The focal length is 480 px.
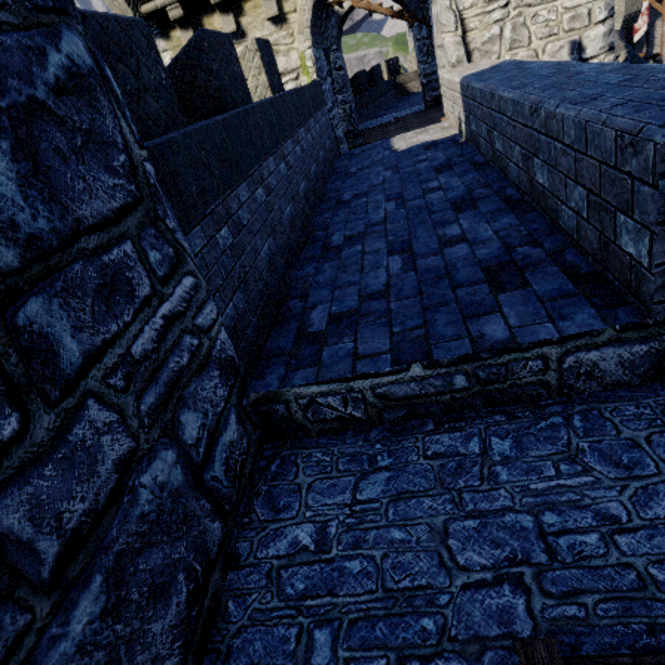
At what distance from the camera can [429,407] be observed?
326cm

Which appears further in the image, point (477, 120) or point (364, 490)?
point (477, 120)

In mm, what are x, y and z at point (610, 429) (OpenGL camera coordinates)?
(1622, -572, -2789)

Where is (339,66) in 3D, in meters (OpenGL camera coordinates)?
(0.23, 9.83, -17.92)

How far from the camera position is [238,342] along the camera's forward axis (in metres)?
3.53

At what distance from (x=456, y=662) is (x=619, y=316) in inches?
84.9

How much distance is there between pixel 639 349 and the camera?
291cm

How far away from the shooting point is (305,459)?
10.8 ft

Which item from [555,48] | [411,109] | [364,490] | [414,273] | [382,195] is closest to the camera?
[364,490]

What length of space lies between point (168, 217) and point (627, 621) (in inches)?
118

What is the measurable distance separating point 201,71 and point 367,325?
463 cm

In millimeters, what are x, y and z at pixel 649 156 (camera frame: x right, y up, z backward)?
(1617, 894, -2491)

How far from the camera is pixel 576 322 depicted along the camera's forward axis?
2.99m

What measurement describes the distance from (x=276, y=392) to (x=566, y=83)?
3.91 m

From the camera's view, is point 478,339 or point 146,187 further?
point 478,339

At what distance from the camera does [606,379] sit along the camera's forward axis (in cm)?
303

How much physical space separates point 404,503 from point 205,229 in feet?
7.46

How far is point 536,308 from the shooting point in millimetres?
3285

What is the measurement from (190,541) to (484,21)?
1188 centimetres

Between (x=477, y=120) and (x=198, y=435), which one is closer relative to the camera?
(x=198, y=435)

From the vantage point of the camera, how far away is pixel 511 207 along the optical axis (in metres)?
5.20

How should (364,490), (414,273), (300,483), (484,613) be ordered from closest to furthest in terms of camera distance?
(484,613), (364,490), (300,483), (414,273)

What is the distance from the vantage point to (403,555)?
2455 millimetres
